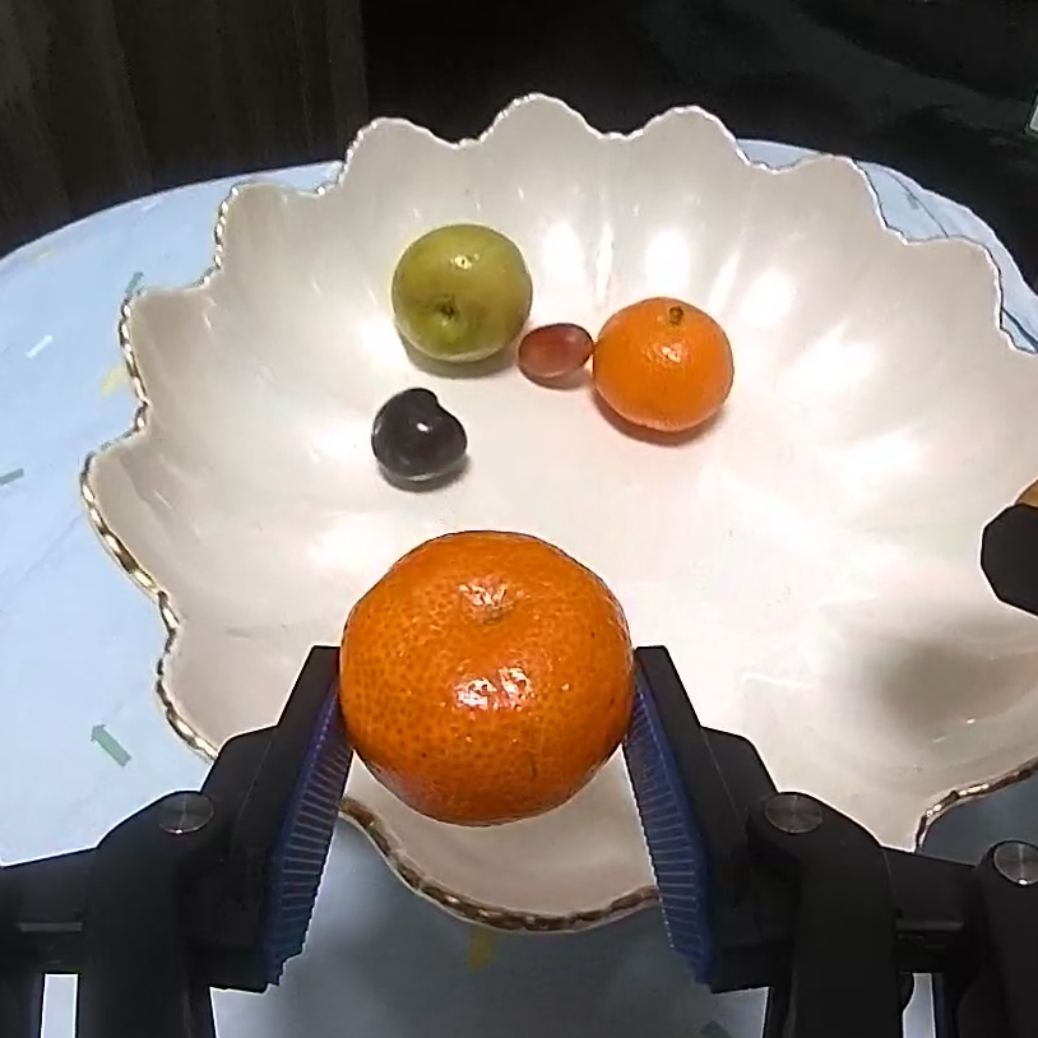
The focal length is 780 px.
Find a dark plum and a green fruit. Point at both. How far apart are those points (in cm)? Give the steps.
Dark plum: at (417, 435), depth ≈ 23.0 cm
Green fruit: at (462, 292), depth ≈ 24.6 cm
Offset in the image plane ≈ 4.8 cm
Depth offset = 24.6 − 23.0 = 1.6 cm
Straight-line distance = √(offset in the image plane² + depth offset²) = √(4.8² + 1.6²) = 5.1 cm
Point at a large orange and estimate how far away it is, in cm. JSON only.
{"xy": [487, 675], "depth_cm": 9.6}
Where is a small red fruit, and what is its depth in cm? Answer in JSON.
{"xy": [555, 352], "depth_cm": 25.6}
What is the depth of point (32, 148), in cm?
46.6
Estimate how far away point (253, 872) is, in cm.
6.9
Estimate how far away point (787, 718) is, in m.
0.188
